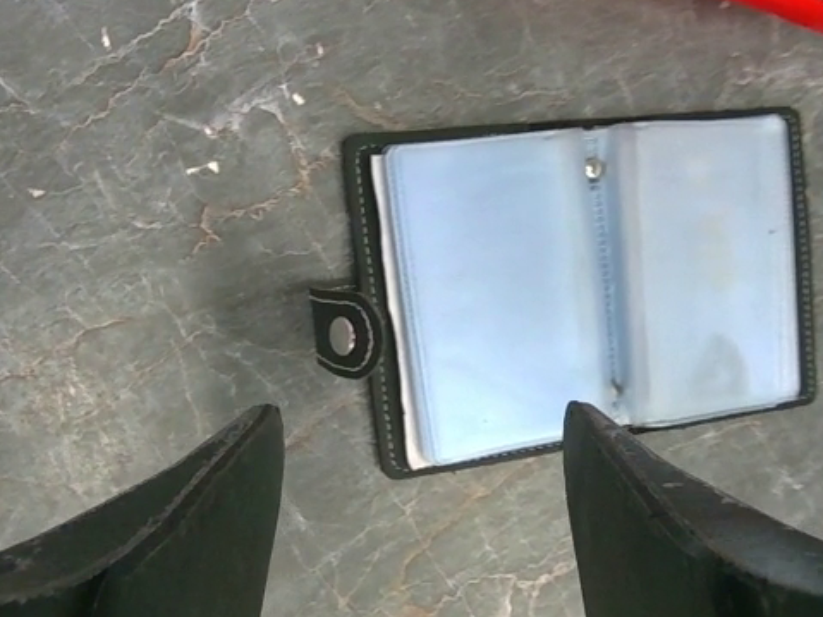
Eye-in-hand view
**Panning which way, left or right, would carry the open wallet out of view before it ever reaches the centre?**
left

**Would you disagree or agree with calling it a mistake to say the open wallet is left of the gripper from the camera's view?**
agree

